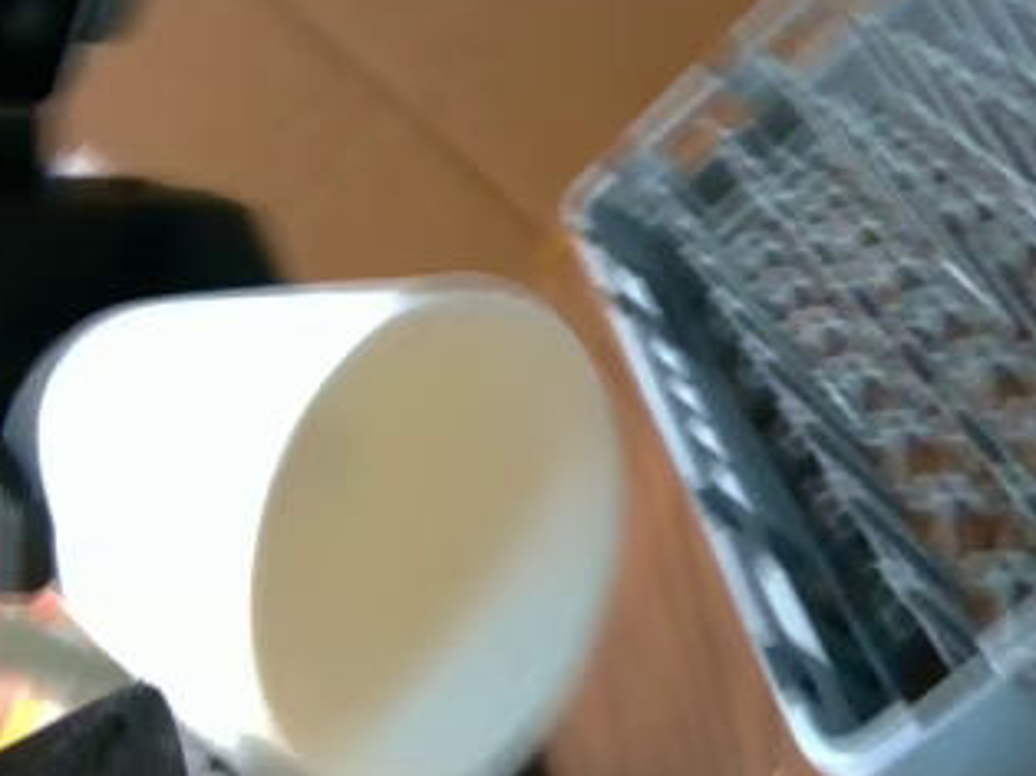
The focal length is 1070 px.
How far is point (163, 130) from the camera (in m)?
0.814
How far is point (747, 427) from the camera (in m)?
0.600
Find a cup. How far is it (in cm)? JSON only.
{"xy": [318, 457], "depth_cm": 13.1}
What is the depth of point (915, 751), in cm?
33.3
